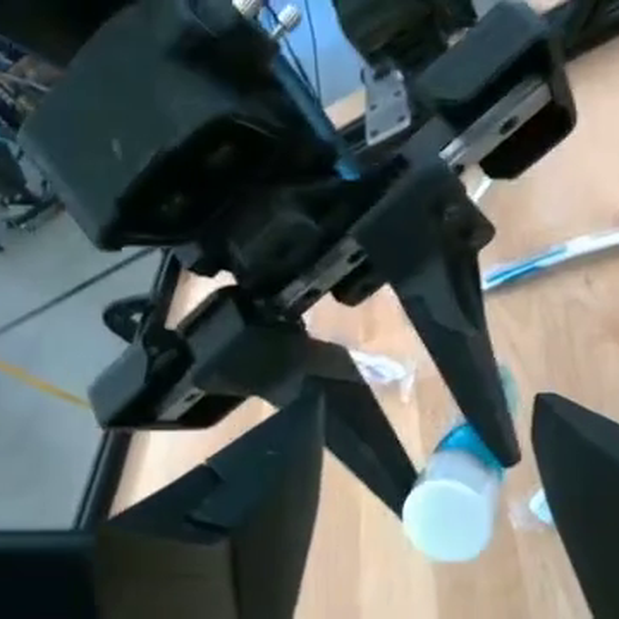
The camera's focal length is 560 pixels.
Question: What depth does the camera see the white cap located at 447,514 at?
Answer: It's roughly 14.0 centimeters from the lens.

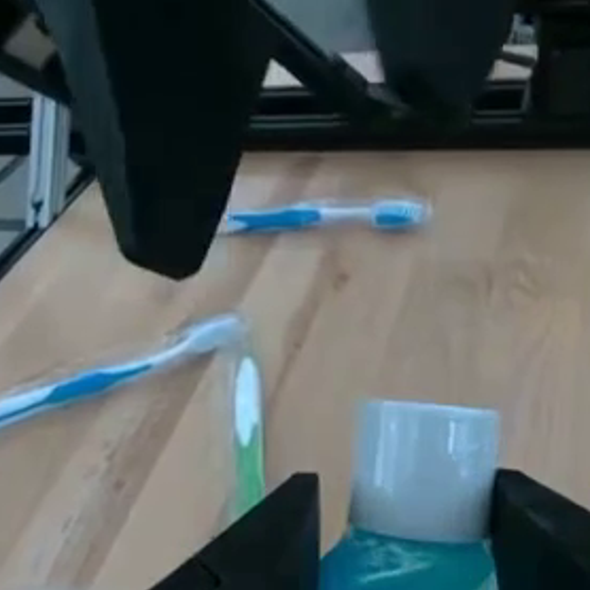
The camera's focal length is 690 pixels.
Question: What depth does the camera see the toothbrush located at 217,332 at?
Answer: It's roughly 37.8 centimeters from the lens.

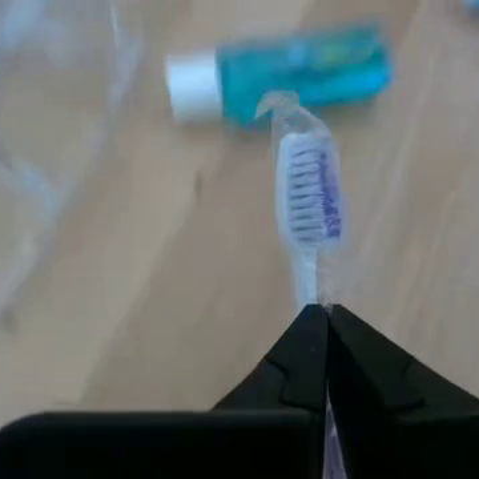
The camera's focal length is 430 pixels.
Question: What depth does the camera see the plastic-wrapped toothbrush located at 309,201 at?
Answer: It's roughly 12.0 centimeters from the lens.

